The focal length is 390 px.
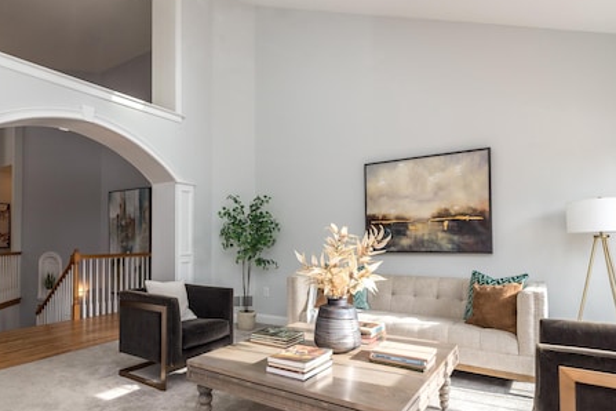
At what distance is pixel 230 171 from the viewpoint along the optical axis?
5.54 m

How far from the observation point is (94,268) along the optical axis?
578 cm

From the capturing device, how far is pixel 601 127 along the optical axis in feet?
12.2

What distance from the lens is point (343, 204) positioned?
16.1 feet

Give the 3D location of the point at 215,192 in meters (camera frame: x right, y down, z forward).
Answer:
(-1.33, -0.18, 5.47)

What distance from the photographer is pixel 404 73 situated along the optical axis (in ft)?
15.1

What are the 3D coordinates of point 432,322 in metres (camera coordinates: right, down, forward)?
(1.05, 1.01, 3.39)

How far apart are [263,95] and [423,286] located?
336cm

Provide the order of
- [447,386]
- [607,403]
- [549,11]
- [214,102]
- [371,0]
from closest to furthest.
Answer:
[607,403]
[447,386]
[549,11]
[371,0]
[214,102]

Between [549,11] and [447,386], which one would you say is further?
[549,11]

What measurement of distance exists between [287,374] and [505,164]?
314 cm

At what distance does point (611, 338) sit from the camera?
7.43 ft

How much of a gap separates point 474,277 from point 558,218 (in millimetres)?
940

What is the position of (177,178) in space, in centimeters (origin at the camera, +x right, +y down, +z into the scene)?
(-168, -33, 487)

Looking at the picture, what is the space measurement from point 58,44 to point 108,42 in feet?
2.93

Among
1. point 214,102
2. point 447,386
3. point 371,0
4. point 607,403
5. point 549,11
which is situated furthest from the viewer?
point 214,102

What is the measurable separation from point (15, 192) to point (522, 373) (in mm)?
8635

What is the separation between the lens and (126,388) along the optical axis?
285 cm

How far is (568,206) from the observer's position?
3.38m

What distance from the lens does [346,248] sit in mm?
2357

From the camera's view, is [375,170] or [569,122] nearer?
[569,122]

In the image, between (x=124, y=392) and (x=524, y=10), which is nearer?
(x=124, y=392)

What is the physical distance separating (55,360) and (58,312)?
119 inches
